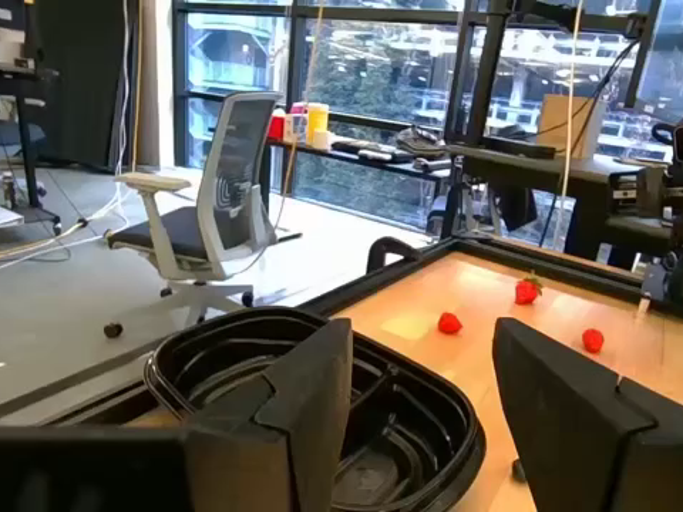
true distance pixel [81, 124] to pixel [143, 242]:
3.02m.
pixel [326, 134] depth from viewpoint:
2.55m.
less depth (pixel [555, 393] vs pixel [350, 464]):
Pixel [555, 393].
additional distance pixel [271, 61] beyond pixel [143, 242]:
2.39m.
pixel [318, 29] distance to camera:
3.81m.
